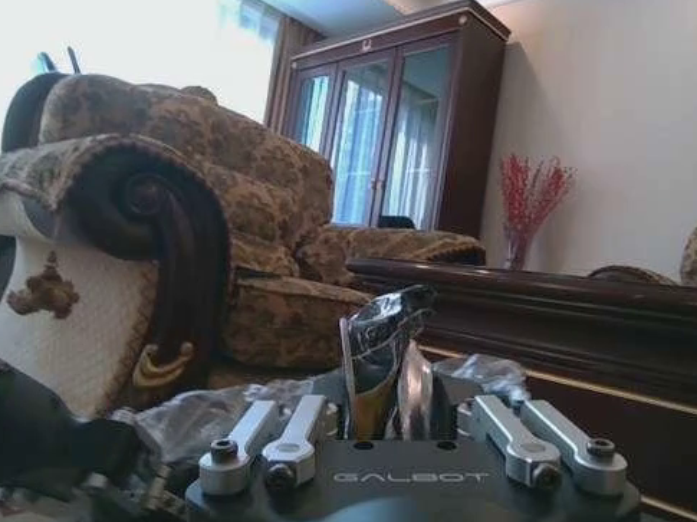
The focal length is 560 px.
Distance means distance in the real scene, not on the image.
What's the straight distance from the point at (344, 26) over to the point at (29, 68)? A rough figure will do. 2.1 m.
How far away from the viewer does the point at (107, 48) sit? A rough figure will do. 3.4 m.
Is the separation between the point at (29, 68) and the camera under 6 m? Yes.
Let me know how far beyond the point at (130, 85) the point at (344, 26) sits along the viewing direction. A rough figure will do. 2.5 m.
I want to know how far the point at (421, 196) is from the camera. A rough figure will do. 3.1 m.
Looking at this photo, what's the depth of the point at (200, 381)? A rough figure will do. 1.1 m.
I'm wondering how far the point at (107, 48) is from the point at (130, 85). A rough figure will do. 2.1 m.
Camera-to-point at (654, 56) range? A rough figure will do. 2.7 m.
